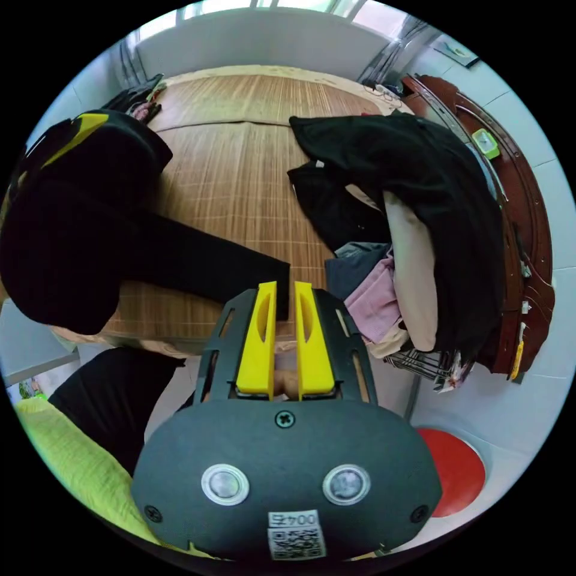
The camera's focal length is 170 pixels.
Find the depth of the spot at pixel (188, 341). 360 mm.
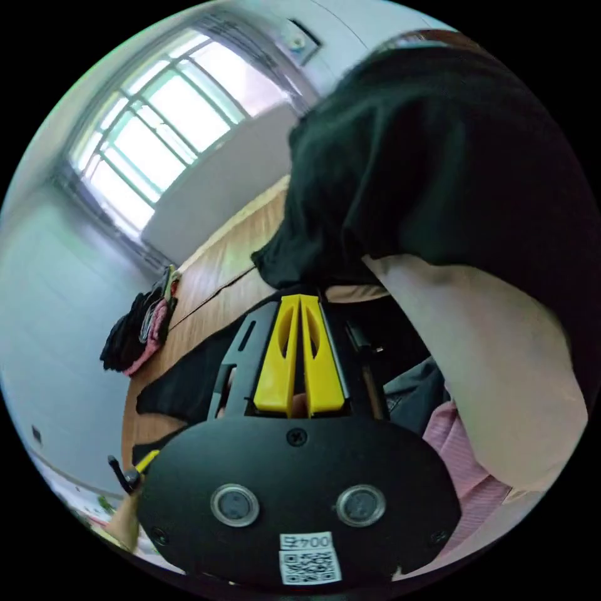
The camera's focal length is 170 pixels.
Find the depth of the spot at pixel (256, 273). 536 mm.
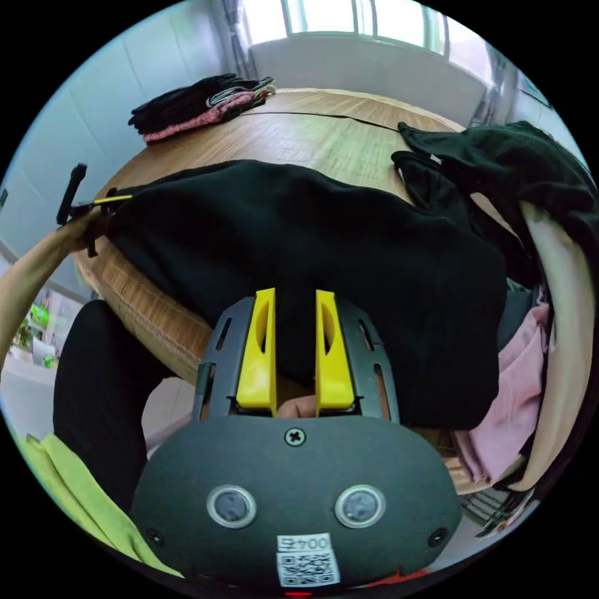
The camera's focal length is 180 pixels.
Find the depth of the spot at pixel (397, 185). 251 mm.
